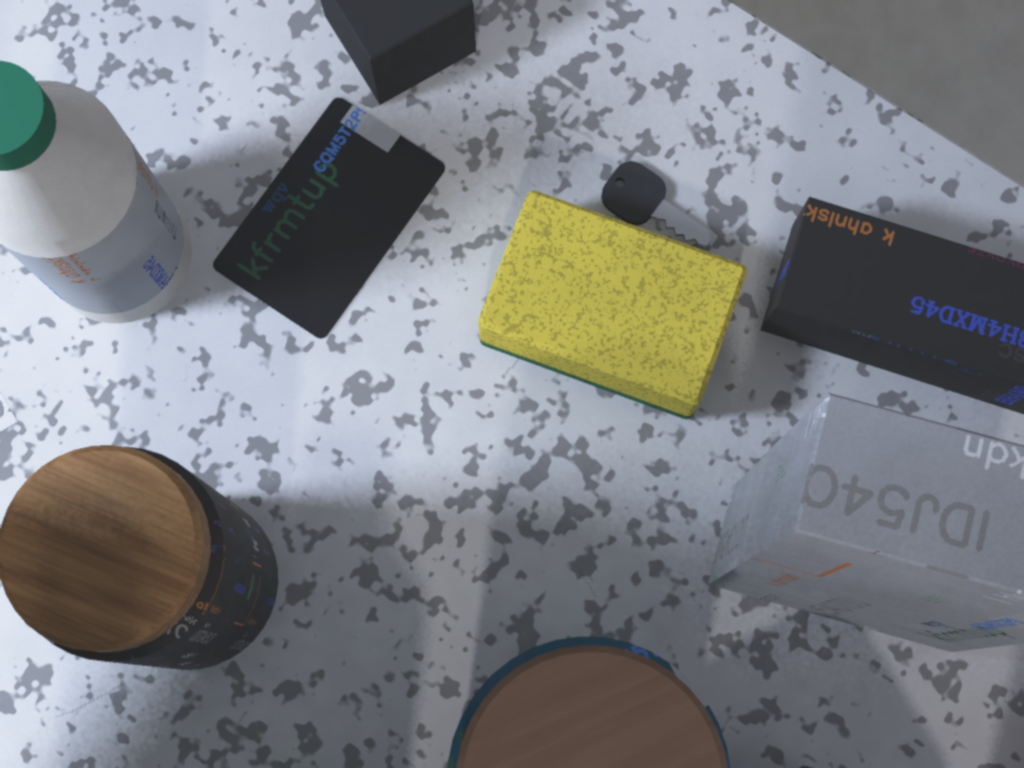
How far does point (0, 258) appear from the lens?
59.2cm

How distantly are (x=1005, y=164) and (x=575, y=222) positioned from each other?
107.0cm

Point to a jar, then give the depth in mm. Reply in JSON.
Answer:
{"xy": [135, 561], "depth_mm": 433}

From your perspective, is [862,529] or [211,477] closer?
[862,529]

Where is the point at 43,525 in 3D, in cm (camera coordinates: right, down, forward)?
(-13.5, 4.1, 43.5)

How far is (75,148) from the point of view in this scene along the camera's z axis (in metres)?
0.471

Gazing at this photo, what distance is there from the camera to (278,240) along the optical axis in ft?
1.943

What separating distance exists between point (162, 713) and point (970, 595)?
0.974 feet

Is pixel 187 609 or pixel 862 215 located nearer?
pixel 187 609

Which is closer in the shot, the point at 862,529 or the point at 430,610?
the point at 862,529

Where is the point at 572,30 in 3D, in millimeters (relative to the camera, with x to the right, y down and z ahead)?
(24, -143, 611)

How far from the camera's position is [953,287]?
0.552 meters

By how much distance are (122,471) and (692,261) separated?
0.743 ft

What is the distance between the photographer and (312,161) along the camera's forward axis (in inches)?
23.58

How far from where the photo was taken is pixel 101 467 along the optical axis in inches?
17.27

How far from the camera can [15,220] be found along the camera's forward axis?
477 millimetres

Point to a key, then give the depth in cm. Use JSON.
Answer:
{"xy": [647, 202], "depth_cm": 59.2}

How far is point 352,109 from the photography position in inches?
23.76

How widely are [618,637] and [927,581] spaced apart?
0.172 metres
